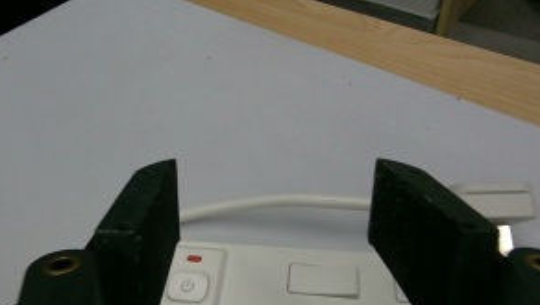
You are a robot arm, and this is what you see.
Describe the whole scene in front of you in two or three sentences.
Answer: Your two dark gripper fingers are open over a pale surface with a tan wood-look edge. Between and below them is a white device with a power button and a small red mark, and a white cable curves behind it. A white plug-like piece sits near the right side.
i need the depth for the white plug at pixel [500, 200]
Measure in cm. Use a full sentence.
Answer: The distance from the camera to the white plug at pixel [500, 200] is 18.5 cm.
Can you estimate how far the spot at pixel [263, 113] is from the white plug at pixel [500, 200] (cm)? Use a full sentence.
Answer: The vector from the white plug at pixel [500, 200] to the spot at pixel [263, 113] has a length of 15.6 cm.
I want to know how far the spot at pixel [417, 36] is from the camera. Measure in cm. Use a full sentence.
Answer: Looking through the camera, the spot at pixel [417, 36] is about 37.6 cm away.
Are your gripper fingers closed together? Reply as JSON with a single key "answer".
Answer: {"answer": "no"}
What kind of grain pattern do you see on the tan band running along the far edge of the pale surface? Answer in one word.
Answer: Wood
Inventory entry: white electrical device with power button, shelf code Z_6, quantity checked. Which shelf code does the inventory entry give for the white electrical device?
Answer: The shelf code is Z_6.
